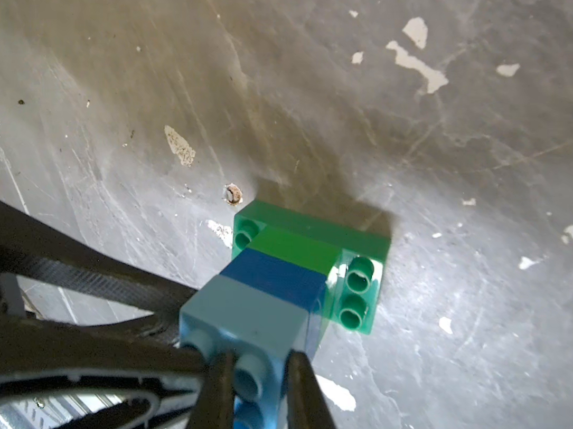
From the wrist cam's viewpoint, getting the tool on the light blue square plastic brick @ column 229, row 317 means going up.
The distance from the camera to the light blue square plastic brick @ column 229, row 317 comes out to 4in.
